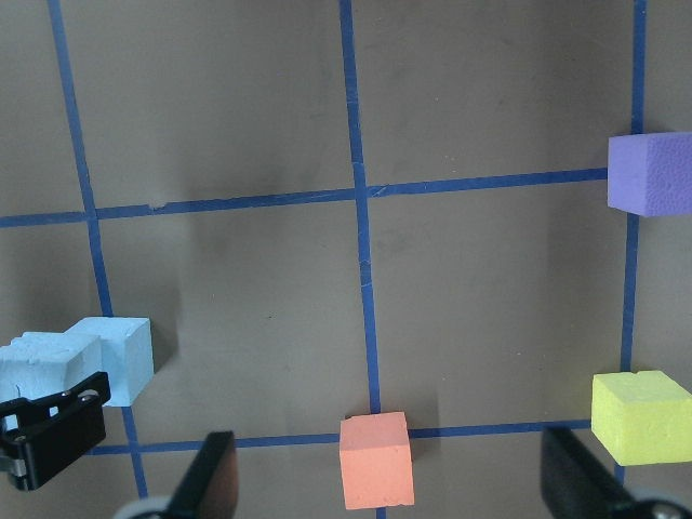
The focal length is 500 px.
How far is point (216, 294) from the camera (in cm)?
46.5
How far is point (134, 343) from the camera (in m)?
0.441
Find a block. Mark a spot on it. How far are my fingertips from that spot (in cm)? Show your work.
Where the fingertips would meet: pixel (385, 440), depth ≈ 16.0 cm
Block: pixel (373, 442), depth ≈ 43.8 cm
Forward = object depth - fingertip depth = 43.8 - 16.0 = 27.8 cm
Right of the fingertips ≈ 1.0 cm
Down from the fingertips ≈ 10.2 cm
Total distance = √(forward² + right² + down²) = √(27.8² + 1.0² + 10.2²) = 29.6 cm
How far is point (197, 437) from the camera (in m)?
0.499
